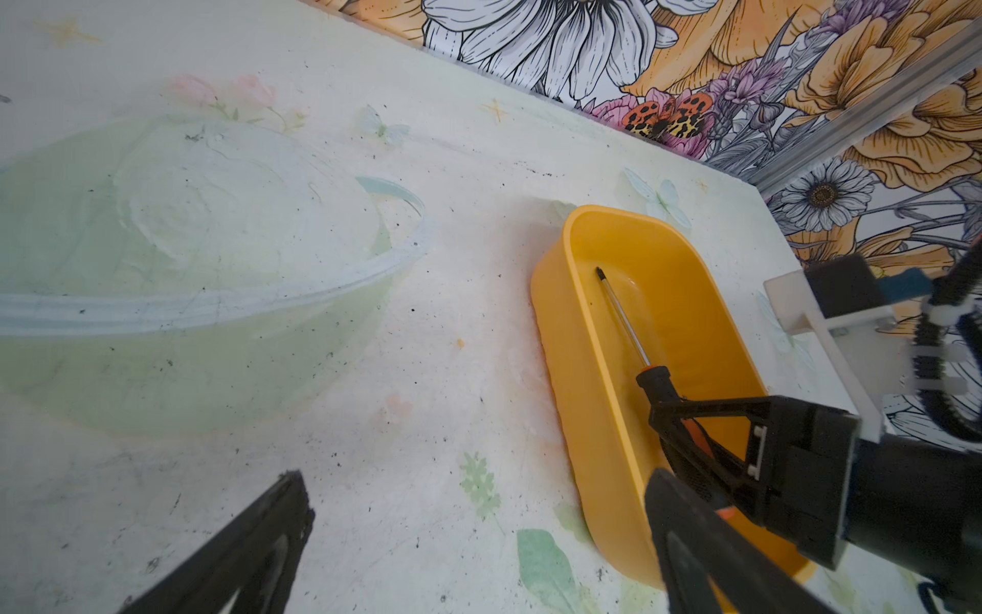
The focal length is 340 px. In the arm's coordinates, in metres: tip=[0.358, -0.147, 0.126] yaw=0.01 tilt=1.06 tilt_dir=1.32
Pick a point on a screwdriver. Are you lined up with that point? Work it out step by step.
Screwdriver: pixel (623, 319)
Spot straight below the gripper: (385, 507)
Gap right in the image: about 0.204 m
Gap up in the image: about 0.146 m
Image right, in the arm's axes = (cos(yaw), sin(yaw)) = (cos(0.01), sin(0.01)) = (1.000, 0.010)
Image up, in the arm's axes = (-sin(yaw), cos(yaw)) = (-0.010, 1.000)
Move = gap right * image right + gap up * image up = 0.204 * (1.000, 0.010) + 0.146 * (-0.010, 1.000) = (0.203, 0.148) m
Target = tip + move = (0.358, -0.147) + (0.203, 0.148) = (0.561, 0.001) m
Length of the move = sqrt(0.203^2 + 0.148^2) = 0.251 m
Lined up (within 0.02 m)? 0.251 >= 0.02, so no
